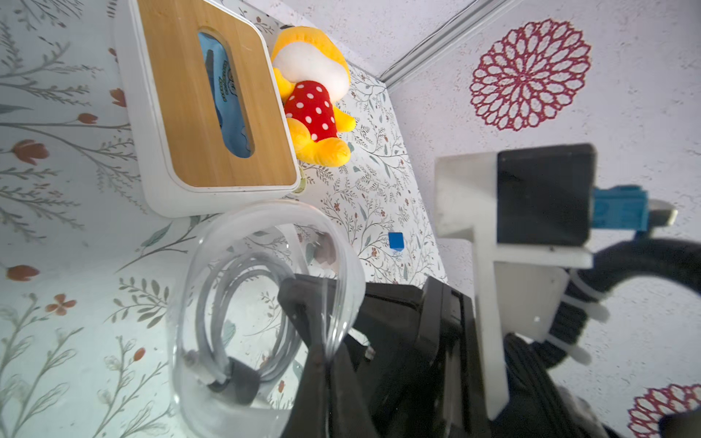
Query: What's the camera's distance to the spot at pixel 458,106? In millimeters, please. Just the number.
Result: 625
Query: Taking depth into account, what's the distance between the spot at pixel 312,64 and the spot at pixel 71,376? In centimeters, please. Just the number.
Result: 33.8
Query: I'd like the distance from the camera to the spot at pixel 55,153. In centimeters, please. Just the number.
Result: 16.6
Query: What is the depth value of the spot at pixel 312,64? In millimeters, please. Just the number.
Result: 306
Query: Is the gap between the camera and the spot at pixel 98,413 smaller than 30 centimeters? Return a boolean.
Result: true
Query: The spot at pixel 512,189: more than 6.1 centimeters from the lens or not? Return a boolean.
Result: true
